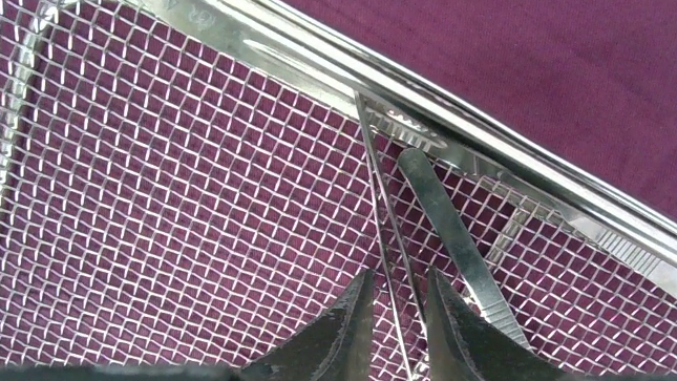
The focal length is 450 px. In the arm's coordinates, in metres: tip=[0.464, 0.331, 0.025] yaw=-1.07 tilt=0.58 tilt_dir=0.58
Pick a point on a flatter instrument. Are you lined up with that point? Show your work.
Flatter instrument: pixel (448, 228)
Going straight down, the gripper lands at: (399, 274)
Offset right in the image ≈ 0.016 m
Offset up in the image ≈ 0.017 m
Image right, in the arm's axes = (cos(yaw), sin(yaw)) = (cos(-1.07), sin(-1.07)) = (0.480, -0.877)
Image up, in the arm's axes = (-sin(yaw), cos(yaw)) = (0.877, 0.480)
Move = offset right × image right + offset up × image up = 0.016 × (0.480, -0.877) + 0.017 × (0.877, 0.480) = (0.023, -0.006) m
Target = tip + move = (0.464, 0.331) + (0.023, -0.006) = (0.487, 0.325) m
Distance to move = √(0.023² + (-0.006)²) = 0.024 m
Lined up (within 0.02 m)? 0.024 ≥ 0.02, so no
